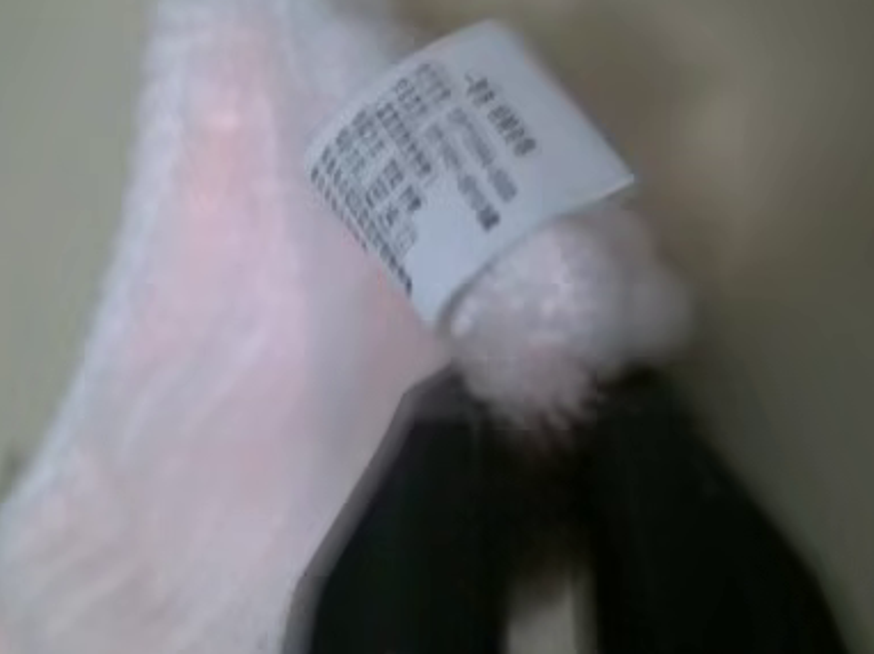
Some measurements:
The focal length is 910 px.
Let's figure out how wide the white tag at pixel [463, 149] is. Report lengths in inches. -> 0.9 in.
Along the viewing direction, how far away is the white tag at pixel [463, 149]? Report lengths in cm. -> 8.3 cm.
